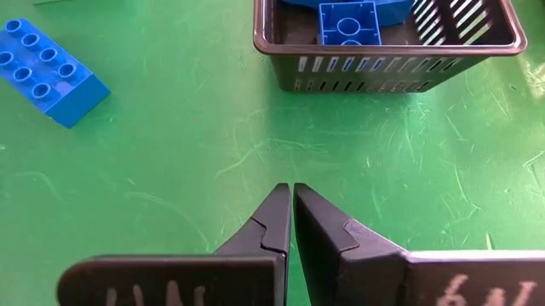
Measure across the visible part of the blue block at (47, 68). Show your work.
True span ≈ 3.1 cm
Endpoints: (26, 96), (63, 50)
Apparent span = sqrt((63 - 26)^2 + (96 - 50)^2) = 59 px
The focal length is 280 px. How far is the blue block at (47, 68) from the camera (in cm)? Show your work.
Depth = focal length * true span / apparent span = 280 * 3.1 / 59 = 14.7 cm
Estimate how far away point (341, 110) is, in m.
0.163
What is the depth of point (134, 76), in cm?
17.2
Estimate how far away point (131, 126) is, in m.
0.160
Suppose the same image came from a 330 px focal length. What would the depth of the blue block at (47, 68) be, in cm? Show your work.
Depth = focal length * true span / apparent span = 330 * 3.1 / 59 = 17.3 cm
